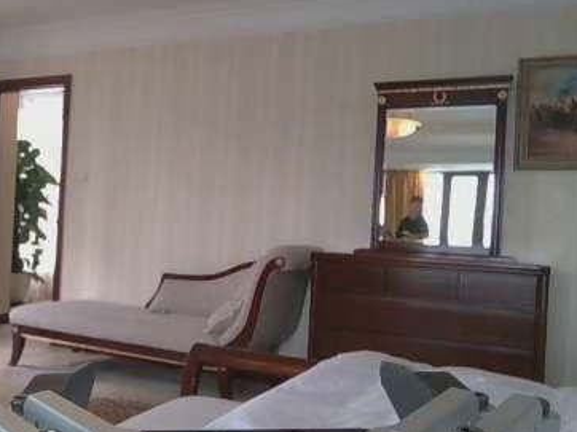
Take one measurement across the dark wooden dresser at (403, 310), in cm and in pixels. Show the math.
Real size ~ 111.1 cm
Edges: (312, 304), (546, 321)
Size in pixels = sqrt((546 - 312)**2 + (321 - 304)**2) = 235 px
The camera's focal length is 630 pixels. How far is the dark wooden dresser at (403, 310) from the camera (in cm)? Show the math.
Distance from the camera = focal length * real size / size in pixels = 630 * 111.1 / 235 = 297.8 cm
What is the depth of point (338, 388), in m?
1.406
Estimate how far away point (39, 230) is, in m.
5.398
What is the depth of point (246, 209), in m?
4.049
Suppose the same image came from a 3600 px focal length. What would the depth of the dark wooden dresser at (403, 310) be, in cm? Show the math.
Distance from the camera = focal length * real size / size in pixels = 3600 * 111.1 / 235 = 1702.0 cm
